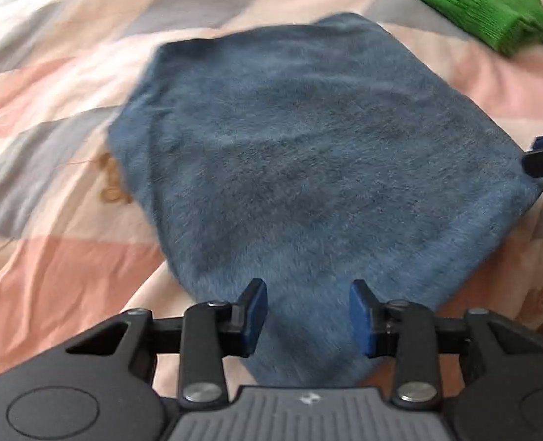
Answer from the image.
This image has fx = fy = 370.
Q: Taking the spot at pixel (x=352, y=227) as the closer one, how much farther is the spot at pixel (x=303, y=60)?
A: 54 mm
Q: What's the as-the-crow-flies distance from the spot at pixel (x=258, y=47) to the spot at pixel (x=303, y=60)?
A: 38 mm
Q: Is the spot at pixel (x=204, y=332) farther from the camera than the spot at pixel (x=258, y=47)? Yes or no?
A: No
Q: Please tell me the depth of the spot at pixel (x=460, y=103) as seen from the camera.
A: 233 mm
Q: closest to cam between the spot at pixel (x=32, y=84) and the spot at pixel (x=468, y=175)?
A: The spot at pixel (x=468, y=175)
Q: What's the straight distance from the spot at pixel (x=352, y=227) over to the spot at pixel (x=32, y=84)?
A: 384 mm
